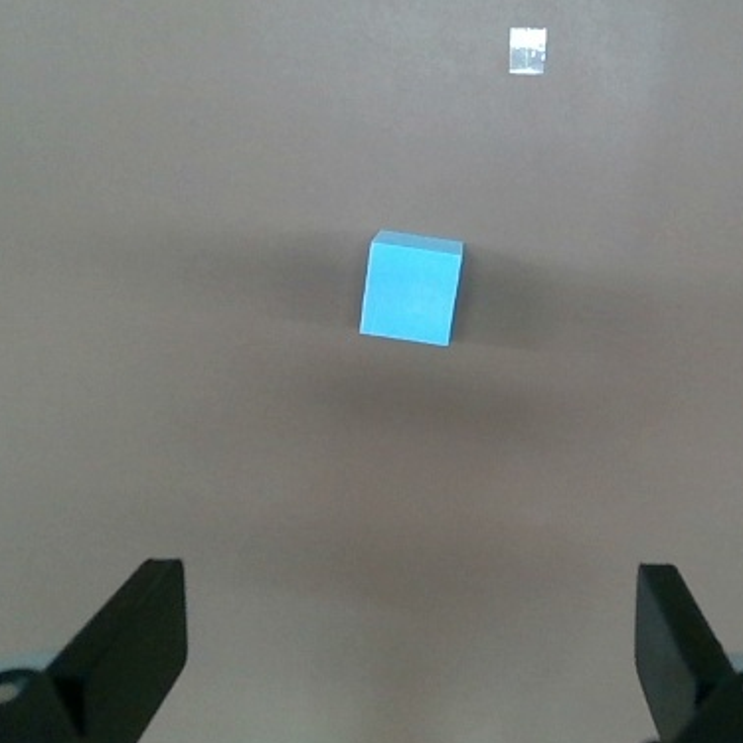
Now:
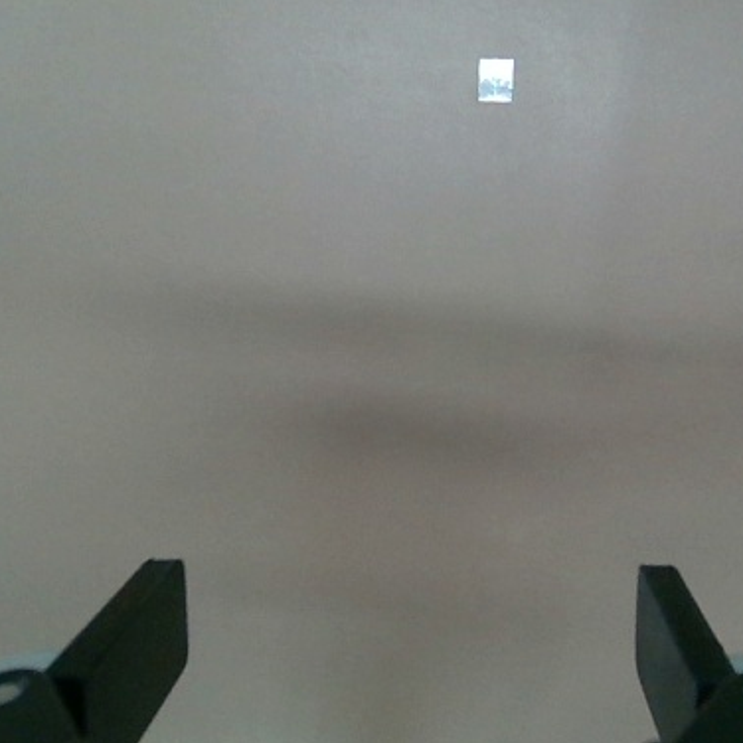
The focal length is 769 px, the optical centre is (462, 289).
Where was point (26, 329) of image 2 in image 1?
[38, 301]
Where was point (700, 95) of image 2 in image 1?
[742, 70]
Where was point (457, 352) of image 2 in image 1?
[480, 333]
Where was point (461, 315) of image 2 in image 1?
[485, 295]
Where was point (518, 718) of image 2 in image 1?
[532, 699]
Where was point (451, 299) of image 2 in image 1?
[475, 278]
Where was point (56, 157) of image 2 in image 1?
[68, 124]
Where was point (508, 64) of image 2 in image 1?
[541, 34]
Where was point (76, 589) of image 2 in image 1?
[89, 563]
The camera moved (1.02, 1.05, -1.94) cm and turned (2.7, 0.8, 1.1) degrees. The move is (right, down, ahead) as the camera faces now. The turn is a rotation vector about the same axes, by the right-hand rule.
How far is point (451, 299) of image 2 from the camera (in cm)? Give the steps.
In image 1: (475, 278)
Lens distortion: small
With the camera's turn undone = (475, 278) rotated by (-2.7, -0.8, -1.1) degrees = (464, 314)
Parallax in y = 314 - 299 = 15 px
Pixels from centre = 314 - 289 = 25 px
Depth = (focal length · move down - pixels from centre · move ahead) / parallax = (769 · 1.05 - 25 · (-1.94)) / 15 = (807.45 - (-48.5)) / 15 = 855.95 / 15 = 57.1 cm
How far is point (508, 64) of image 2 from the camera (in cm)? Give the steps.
In image 1: (541, 34)
Lens distortion: small
With the camera's turn undone = (541, 34) rotated by (-2.7, -0.8, -1.1) degrees = (525, 73)
Parallax in x = 525 - 508 = 17 px
Pixels from centre = 525 - 462 = 63 px
Depth = (focal length · move right - pixels from centre · move ahead) / parallax = (769 · 1.02 - 63 · (-1.94)) / 17 = (784.38 - (-122.22)) / 17 = 906.6 / 17 = 53.3 cm
